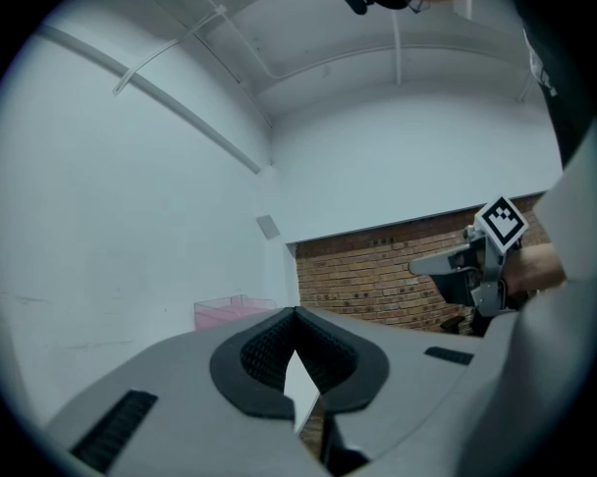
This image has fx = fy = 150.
The surface at (x=322, y=112) is at a depth of 133 cm.
Between the surface at (x=209, y=162) and the surface at (x=275, y=269), the one more in the foreground is the surface at (x=209, y=162).
Checking the surface at (x=300, y=158) against the surface at (x=228, y=139), the farther from the camera turns out to be the surface at (x=300, y=158).
In camera coordinates, the surface at (x=378, y=302) has a depth of 102 cm.
The camera sees the surface at (x=404, y=238) at a depth of 103 cm.
